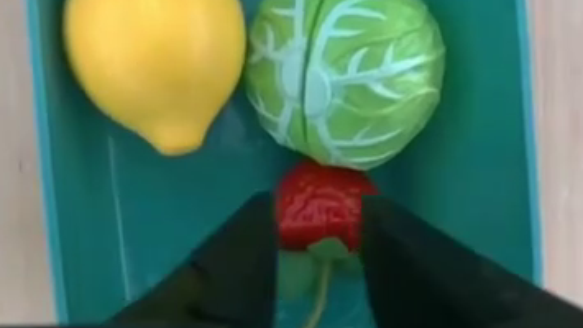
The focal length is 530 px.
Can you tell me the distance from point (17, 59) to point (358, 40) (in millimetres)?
93

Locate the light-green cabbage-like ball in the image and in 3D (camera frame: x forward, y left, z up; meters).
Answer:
(344, 69), at (0.116, -0.011, 0.021)

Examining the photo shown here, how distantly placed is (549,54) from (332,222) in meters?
0.103

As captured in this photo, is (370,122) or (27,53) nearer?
(370,122)

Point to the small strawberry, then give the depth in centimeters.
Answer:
(321, 204), 13.2 centimeters

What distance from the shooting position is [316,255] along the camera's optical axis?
137mm

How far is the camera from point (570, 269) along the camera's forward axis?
7.38 inches

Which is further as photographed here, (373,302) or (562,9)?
(562,9)

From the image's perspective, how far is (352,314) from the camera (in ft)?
0.532

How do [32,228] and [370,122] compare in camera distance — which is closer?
[370,122]

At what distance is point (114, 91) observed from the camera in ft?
0.355

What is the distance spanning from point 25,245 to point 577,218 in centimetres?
17.6

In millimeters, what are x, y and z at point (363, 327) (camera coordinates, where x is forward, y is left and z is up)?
(163, -21, -49)

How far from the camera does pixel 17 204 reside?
0.144 metres

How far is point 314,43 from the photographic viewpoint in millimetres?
117

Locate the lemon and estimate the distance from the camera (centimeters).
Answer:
(155, 23), 10.4 centimeters

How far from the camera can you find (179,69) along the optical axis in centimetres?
10.8

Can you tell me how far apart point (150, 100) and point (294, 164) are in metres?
0.056

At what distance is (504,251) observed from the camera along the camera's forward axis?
12.4 centimetres

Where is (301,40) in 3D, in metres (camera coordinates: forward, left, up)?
(0.118, -0.002, 0.028)
